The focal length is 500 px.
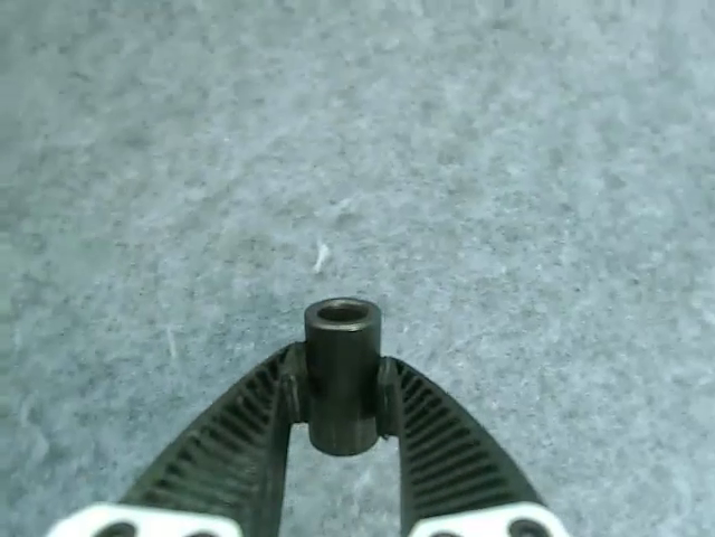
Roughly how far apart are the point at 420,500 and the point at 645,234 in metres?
0.135

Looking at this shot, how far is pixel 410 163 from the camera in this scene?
0.182m

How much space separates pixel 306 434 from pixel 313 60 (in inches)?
5.33

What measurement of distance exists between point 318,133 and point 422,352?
0.088m

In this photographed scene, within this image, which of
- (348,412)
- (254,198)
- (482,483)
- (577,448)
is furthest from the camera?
(254,198)

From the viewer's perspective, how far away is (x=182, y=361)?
17.2 cm

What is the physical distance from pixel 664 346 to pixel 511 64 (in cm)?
11.2

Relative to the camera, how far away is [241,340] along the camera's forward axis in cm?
17.2

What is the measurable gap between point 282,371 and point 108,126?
134 millimetres

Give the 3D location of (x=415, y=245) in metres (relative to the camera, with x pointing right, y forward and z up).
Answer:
(0.015, 0.176, 0.008)

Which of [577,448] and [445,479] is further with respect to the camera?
[577,448]

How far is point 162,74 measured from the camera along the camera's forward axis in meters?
0.193

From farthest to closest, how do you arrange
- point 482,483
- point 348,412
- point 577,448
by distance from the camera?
point 577,448
point 348,412
point 482,483

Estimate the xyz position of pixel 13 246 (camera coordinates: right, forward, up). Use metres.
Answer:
(-0.129, 0.182, 0.008)

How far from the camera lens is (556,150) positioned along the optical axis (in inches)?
7.09

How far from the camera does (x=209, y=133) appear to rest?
0.187 m

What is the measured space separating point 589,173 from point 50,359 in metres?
0.198

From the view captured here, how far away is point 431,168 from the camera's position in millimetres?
181

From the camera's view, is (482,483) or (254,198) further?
(254,198)

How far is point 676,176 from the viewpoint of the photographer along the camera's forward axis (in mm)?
176

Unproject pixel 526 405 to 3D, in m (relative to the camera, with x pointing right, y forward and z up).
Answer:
(0.051, 0.164, -0.044)

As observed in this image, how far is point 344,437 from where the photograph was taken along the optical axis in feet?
0.399

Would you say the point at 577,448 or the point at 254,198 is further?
the point at 254,198
